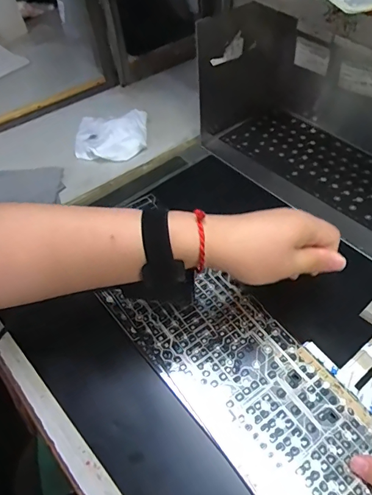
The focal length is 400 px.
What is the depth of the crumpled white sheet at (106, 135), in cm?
58.5
